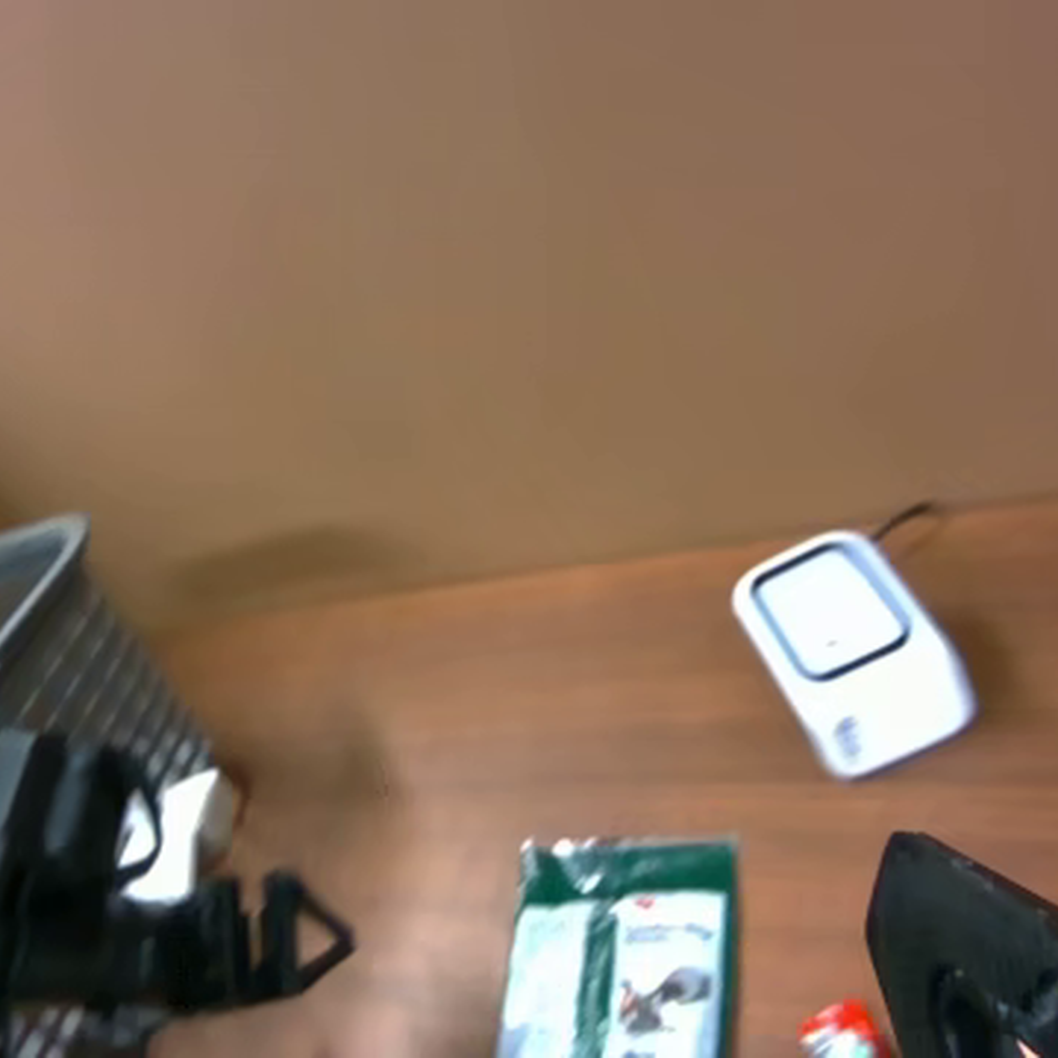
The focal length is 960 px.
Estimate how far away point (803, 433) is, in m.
0.690
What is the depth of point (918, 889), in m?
0.086
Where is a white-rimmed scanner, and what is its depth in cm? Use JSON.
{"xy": [862, 659], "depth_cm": 55.9}
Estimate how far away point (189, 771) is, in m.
0.814
